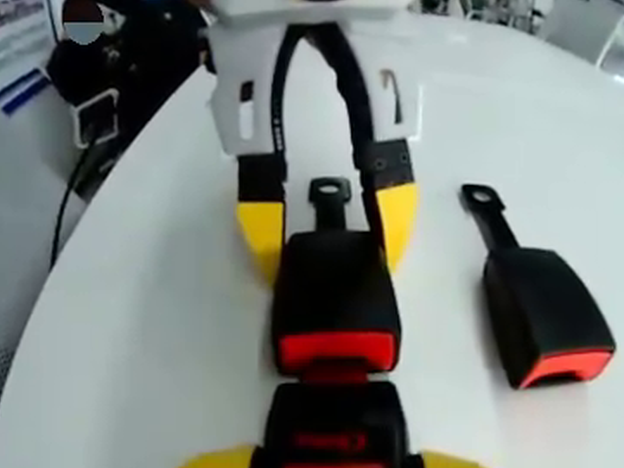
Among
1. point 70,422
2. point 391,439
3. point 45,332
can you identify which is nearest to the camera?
point 391,439

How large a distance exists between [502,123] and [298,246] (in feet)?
1.022

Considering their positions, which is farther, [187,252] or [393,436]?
[187,252]

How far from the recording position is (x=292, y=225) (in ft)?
0.748

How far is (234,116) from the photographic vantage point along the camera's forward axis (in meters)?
0.156

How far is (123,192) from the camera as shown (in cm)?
28.2

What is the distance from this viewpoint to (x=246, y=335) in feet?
0.547

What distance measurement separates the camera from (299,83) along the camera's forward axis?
1.496 ft

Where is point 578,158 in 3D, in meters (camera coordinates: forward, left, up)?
(0.303, -0.274, 0.093)

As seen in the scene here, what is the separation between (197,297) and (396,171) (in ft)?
0.397

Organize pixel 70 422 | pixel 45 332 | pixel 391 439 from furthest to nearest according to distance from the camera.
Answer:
pixel 45 332 → pixel 70 422 → pixel 391 439

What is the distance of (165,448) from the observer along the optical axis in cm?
12.4

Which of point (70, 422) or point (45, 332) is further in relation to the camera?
point (45, 332)

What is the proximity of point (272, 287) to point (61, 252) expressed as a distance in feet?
0.583

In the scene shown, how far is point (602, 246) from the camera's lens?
20.2cm

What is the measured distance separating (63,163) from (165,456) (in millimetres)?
2035

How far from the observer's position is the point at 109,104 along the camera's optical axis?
57.38 inches

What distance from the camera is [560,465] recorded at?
0.337 feet

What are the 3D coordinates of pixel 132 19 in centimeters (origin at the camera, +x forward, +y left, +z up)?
(75.6, 46.8, 58.6)

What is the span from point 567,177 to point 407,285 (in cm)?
21.8

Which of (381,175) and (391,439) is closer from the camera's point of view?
(391,439)

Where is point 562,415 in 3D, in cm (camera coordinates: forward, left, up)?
(12.0, -11.3, -7.7)

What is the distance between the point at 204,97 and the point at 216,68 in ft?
1.106
